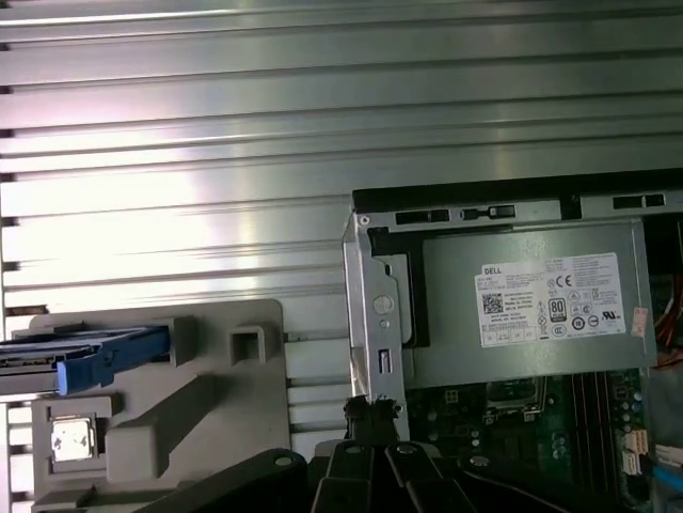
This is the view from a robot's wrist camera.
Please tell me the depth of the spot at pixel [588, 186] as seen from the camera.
21.3 centimetres
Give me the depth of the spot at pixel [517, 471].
10.7 centimetres
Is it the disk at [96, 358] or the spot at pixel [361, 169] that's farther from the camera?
the spot at pixel [361, 169]
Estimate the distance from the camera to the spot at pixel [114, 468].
22.1 centimetres
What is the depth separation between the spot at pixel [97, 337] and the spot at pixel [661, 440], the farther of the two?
8.8 centimetres
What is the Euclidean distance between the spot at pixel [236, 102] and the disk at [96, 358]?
25.1 centimetres
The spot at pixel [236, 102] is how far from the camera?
37.9 centimetres
